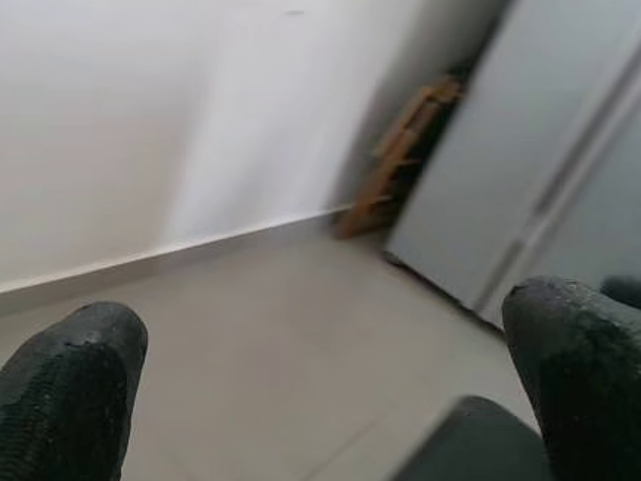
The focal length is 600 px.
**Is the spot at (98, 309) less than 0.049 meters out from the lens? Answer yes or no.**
no

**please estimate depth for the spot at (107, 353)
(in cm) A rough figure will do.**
About 9 centimeters.

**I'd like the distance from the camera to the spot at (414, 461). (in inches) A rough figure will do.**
Looks like 28 inches.

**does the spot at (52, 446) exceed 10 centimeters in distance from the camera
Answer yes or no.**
no

